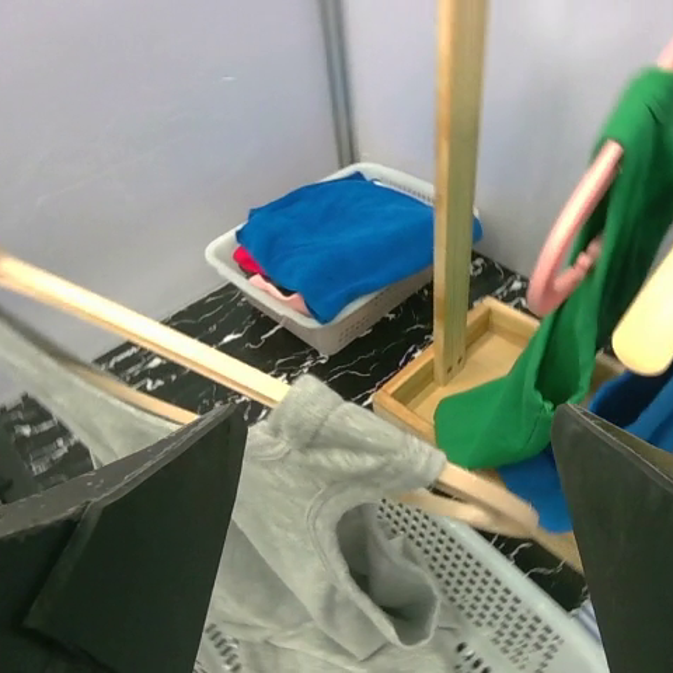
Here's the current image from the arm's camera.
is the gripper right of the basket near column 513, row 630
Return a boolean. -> False
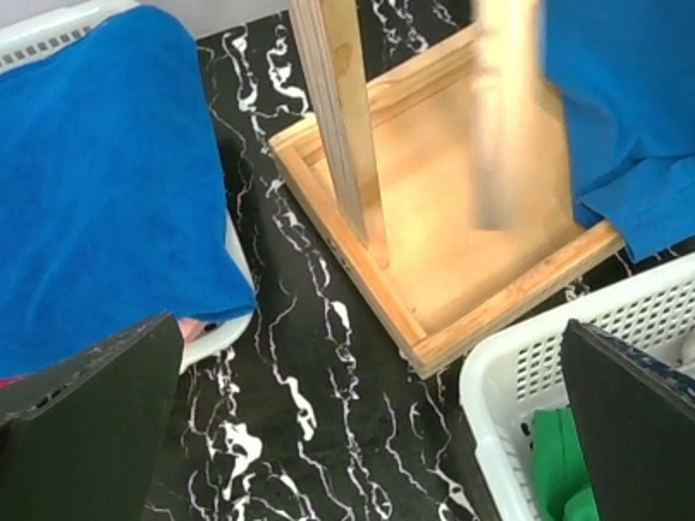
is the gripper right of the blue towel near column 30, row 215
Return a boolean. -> True
